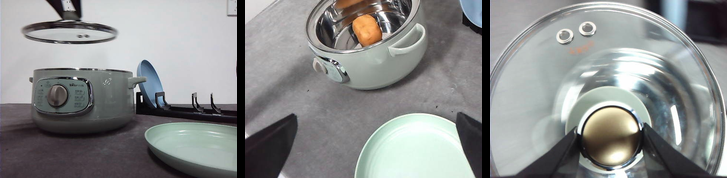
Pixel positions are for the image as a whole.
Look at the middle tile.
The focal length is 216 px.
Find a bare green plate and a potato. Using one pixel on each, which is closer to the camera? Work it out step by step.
Bare green plate: at (415, 152), depth ≈ 36.1 cm
Potato: at (367, 30), depth ≈ 45.2 cm
Comparison: 36.1 < 45.2
Closer: bare green plate
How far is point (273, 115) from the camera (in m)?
0.504
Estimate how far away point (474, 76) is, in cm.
42.7
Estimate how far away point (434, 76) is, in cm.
45.2
